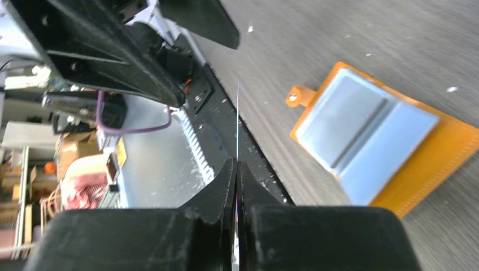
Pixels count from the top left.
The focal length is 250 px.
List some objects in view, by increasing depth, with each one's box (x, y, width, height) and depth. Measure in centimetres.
- red cloth: [62, 173, 45, 36], 152.2 cm
- cardboard box: [55, 131, 47, 49], 291.7 cm
- cardboard box: [12, 184, 8, 16], 340.4 cm
- cardboard box: [6, 166, 16, 10], 350.4 cm
- cardboard box: [29, 166, 29, 36], 356.4 cm
- orange ball: [45, 162, 11, 12], 373.4 cm

